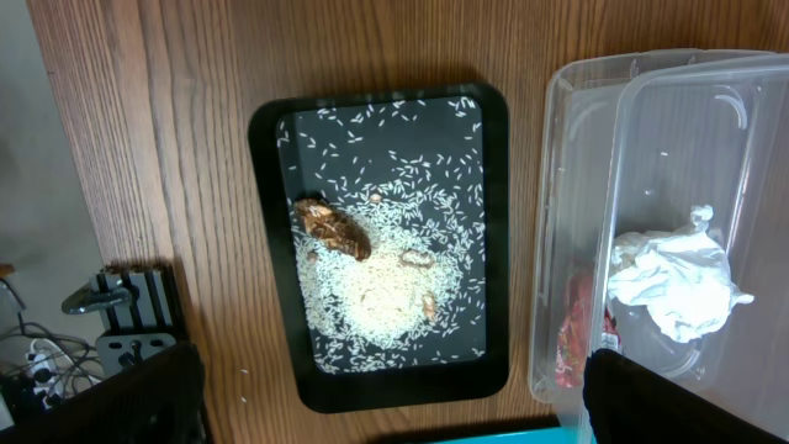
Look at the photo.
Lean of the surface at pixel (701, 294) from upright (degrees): 77
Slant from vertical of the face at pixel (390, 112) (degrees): 89
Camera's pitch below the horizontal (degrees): 73
